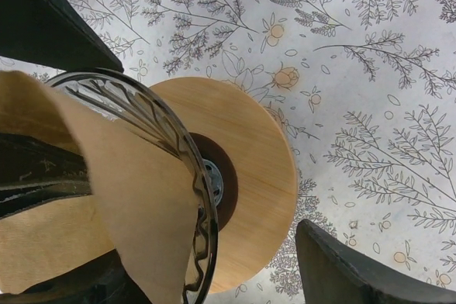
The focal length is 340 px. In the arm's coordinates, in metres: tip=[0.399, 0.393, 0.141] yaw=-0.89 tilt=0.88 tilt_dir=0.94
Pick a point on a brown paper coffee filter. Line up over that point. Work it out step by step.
Brown paper coffee filter: at (136, 215)
Going straight down, the gripper lands at: (233, 226)
Gap right in the image ≈ -0.013 m
Gap up in the image ≈ 0.011 m
Image right, in the arm's axes = (cos(yaw), sin(yaw)) = (cos(-0.89), sin(-0.89)) = (0.629, -0.777)
Image up, in the arm's axes = (-sin(yaw), cos(yaw)) = (0.777, 0.629)
Move = gap right × image right + gap up × image up = -0.013 × (0.629, -0.777) + 0.011 × (0.777, 0.629) = (0.000, 0.017) m
New position = tip + move = (0.399, 0.393) + (0.000, 0.017) = (0.399, 0.410) m
Distance to move = √(0.000² + 0.017²) = 0.017 m
Already lined up (within 0.02 m)? 0.017 < 0.02, so yes
